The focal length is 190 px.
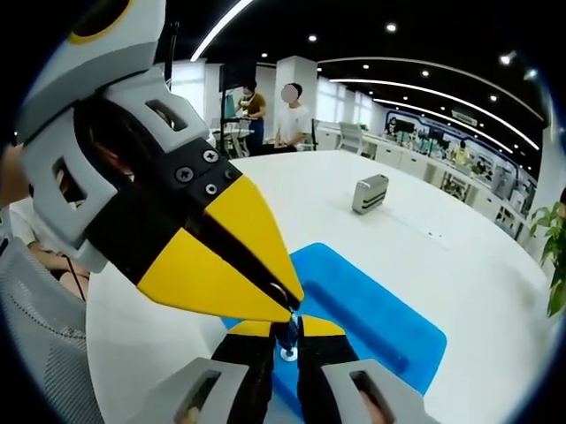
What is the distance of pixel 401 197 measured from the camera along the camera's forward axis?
0.478 m

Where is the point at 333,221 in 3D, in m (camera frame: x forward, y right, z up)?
(0.336, 0.089, 0.005)

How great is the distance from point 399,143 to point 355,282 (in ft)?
15.755

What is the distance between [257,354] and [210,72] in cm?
466.9

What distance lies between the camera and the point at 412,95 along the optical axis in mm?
3277

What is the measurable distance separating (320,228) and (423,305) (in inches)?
8.13

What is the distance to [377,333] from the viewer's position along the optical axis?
14.3cm

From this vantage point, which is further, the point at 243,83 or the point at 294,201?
the point at 243,83

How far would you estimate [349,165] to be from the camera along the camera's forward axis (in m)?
0.718

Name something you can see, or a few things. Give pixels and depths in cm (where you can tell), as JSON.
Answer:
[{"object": "blue container", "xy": [371, 310], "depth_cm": 14.9}, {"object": "small pale washer", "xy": [290, 353]}]

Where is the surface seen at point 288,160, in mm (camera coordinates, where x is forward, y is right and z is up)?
(703, 14, 250)

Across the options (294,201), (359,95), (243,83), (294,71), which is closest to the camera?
(294,201)

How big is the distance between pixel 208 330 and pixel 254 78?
193.7 centimetres

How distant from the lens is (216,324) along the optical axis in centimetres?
15.8

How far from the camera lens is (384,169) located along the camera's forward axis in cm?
76.0

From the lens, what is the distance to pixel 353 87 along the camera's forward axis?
4.178 m

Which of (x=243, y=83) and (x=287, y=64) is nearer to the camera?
(x=243, y=83)

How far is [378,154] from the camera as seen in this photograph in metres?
2.216
